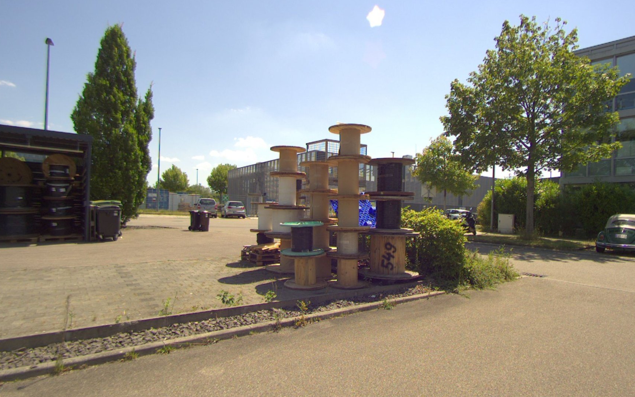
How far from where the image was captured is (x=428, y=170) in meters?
28.2

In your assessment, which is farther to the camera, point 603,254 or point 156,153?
point 156,153

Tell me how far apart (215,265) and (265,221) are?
1.62 meters

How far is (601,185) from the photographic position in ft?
60.5

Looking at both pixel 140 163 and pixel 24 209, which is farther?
pixel 140 163

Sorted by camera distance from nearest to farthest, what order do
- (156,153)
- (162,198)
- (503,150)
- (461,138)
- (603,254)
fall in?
(603,254) < (503,150) < (461,138) < (156,153) < (162,198)

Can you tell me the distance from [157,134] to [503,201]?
29.5 meters

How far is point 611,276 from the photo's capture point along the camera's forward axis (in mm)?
8345

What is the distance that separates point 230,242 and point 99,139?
29.9ft

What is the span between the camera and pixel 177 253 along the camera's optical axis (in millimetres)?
9648

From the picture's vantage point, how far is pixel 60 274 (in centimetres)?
677

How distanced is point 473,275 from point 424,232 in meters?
1.27

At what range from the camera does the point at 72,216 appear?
613 inches

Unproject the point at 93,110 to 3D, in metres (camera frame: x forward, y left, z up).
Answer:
(16.83, 10.12, 3.84)

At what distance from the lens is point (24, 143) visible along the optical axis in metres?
14.1

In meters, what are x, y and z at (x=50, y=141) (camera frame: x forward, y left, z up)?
(13.75, 9.88, 2.02)

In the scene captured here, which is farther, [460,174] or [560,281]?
[460,174]

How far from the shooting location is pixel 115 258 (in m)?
8.74

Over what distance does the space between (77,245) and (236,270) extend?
20.8ft

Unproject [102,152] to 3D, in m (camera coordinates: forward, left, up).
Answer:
(16.72, 9.69, 2.00)

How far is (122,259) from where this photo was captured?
28.4 feet

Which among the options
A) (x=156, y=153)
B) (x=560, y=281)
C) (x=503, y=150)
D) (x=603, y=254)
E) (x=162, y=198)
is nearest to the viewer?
(x=560, y=281)

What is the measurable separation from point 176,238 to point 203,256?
4380 mm
